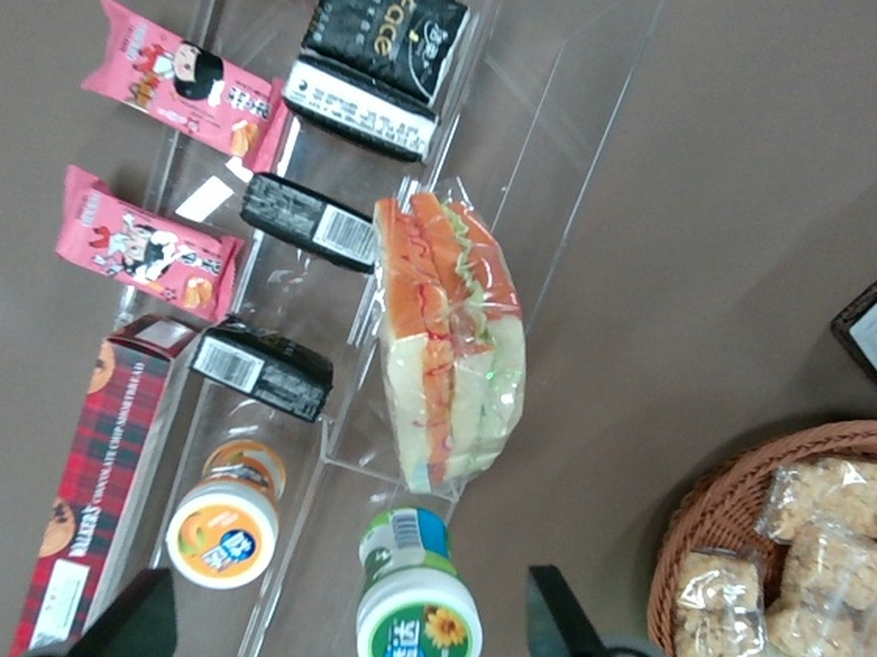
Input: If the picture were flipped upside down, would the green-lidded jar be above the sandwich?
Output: yes
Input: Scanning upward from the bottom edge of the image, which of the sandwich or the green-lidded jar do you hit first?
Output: the green-lidded jar
